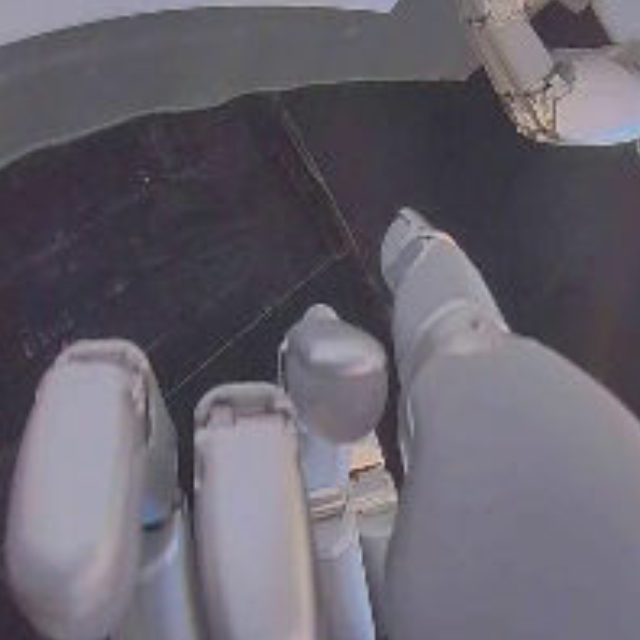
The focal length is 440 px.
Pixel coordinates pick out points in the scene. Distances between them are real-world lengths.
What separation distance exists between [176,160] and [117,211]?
121 mm

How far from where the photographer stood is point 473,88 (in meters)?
0.73

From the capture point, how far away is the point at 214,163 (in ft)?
2.58

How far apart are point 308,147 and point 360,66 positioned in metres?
0.42

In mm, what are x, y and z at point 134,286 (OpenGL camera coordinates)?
(-313, 49, -720)

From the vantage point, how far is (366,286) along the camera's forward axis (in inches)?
37.47

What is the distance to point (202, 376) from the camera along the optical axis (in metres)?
0.79

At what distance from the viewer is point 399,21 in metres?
0.42

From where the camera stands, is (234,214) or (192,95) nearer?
(192,95)

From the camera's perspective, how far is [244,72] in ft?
1.13

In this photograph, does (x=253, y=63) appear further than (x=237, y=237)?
No

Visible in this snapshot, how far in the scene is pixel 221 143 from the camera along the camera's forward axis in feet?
2.60

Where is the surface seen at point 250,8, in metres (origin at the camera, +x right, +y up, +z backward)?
(-0.056, 0.170, -0.281)

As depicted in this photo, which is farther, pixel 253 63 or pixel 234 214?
pixel 234 214

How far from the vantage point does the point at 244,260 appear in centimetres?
83.4

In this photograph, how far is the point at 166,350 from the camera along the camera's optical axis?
0.76 m

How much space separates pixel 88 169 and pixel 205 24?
18.99 inches

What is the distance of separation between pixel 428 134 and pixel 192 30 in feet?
2.02

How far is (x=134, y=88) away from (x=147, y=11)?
0.06 m

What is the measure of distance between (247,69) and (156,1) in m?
0.12

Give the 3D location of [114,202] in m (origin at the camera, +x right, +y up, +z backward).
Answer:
(-0.338, 0.154, -0.687)
